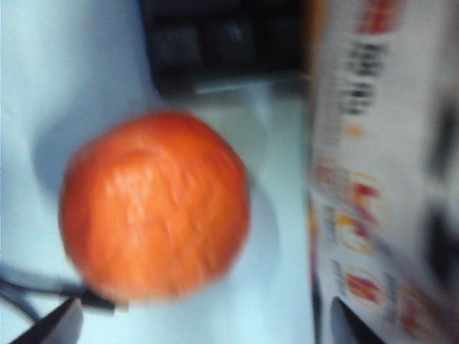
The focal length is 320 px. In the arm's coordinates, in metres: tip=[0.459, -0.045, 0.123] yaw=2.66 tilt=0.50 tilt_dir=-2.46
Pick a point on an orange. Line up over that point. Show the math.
Orange: at (153, 207)
Going straight down, the gripper lands at: (195, 274)
Error right in the image ≈ -0.015 m
Error up in the image ≈ 0.025 m
Image right, in the arm's axes = (cos(yaw), sin(yaw)) = (cos(2.66), sin(2.66)) = (-0.886, 0.463)
Image up, in the arm's axes = (-sin(yaw), cos(yaw)) = (-0.463, -0.886)
Move = error right × image right + error up × image up = -0.015 × (-0.886, 0.463) + 0.025 × (-0.463, -0.886) = (0.002, -0.029) m
Goal = tip + move = (0.459, -0.045) + (0.002, -0.029) = (0.461, -0.074) m
Length of the move = √(0.002² + (-0.029)²) = 0.029 m
Lined up to begin with (within 0.02 m)? 0.029 ≥ 0.02, so no
